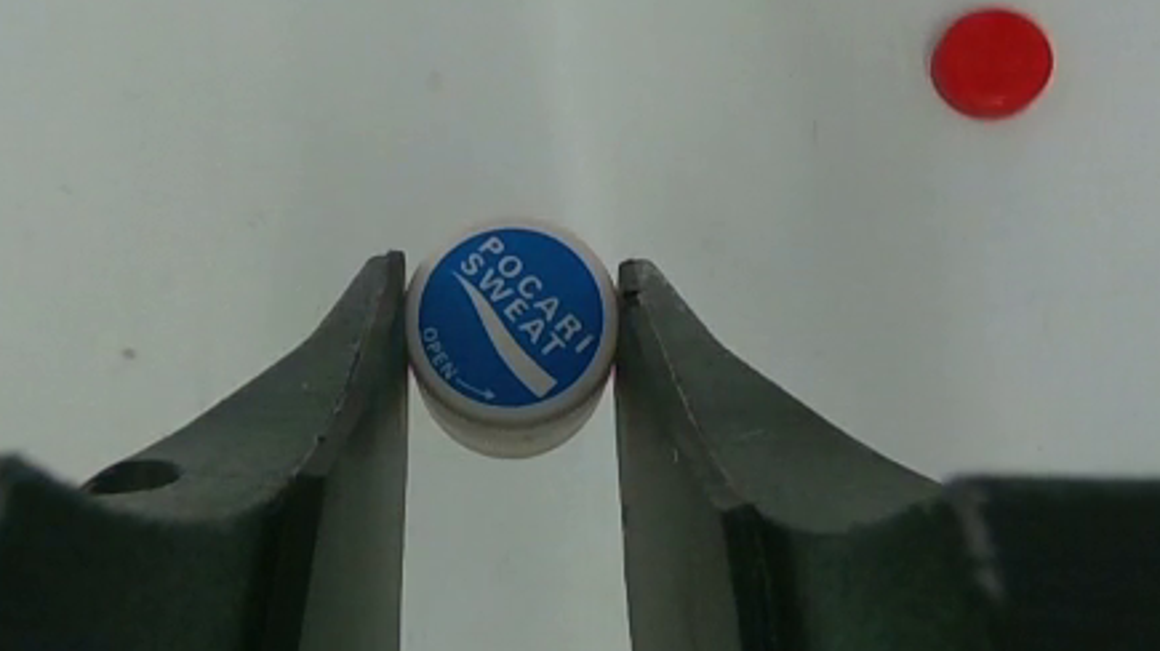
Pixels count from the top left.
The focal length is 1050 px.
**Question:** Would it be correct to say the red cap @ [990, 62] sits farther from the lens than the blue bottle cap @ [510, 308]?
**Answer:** yes

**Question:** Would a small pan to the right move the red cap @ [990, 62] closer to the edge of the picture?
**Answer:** no

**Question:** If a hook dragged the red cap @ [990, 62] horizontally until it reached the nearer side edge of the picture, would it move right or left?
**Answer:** right

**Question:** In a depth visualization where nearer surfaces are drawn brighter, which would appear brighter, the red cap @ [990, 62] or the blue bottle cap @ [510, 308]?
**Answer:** the blue bottle cap

